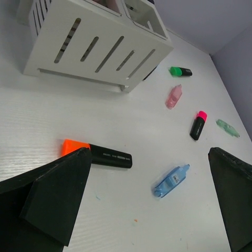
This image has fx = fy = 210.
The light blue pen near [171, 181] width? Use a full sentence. The true width of the light blue pen near [171, 181] is 27 mm.
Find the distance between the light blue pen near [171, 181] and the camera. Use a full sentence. In this image, the depth of the light blue pen near [171, 181] is roughly 358 mm.
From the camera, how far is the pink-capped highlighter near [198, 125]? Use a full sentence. The image puts the pink-capped highlighter near [198, 125] at a depth of 509 mm.
